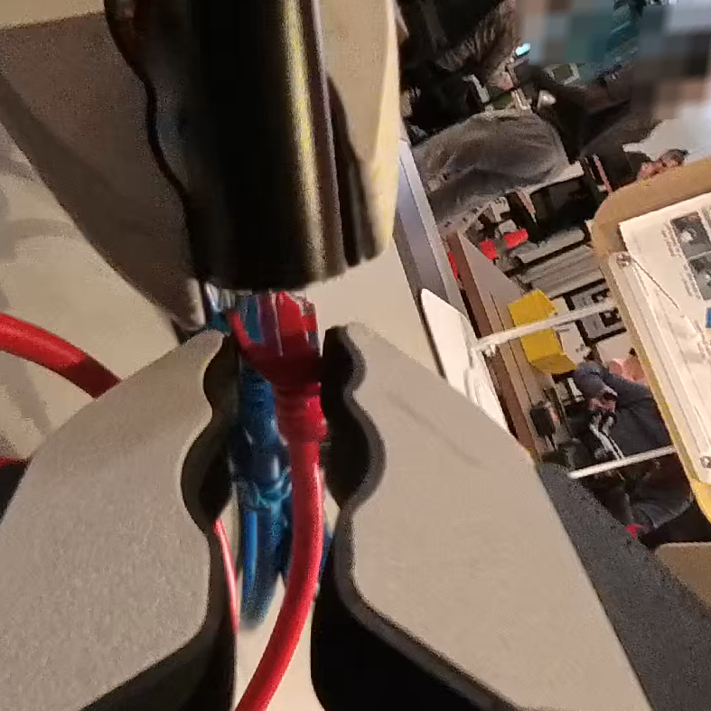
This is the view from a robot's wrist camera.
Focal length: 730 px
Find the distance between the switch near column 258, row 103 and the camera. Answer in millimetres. 109 millimetres.
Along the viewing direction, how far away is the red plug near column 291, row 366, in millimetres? 125 millimetres.
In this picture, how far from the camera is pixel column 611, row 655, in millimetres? 71 millimetres.
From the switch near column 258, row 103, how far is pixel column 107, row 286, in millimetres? 163 millimetres.
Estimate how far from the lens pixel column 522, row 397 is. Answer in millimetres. 1911 millimetres.
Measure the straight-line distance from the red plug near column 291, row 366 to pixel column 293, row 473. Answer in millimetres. 21 millimetres.
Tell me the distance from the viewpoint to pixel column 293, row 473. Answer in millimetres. 132 millimetres.
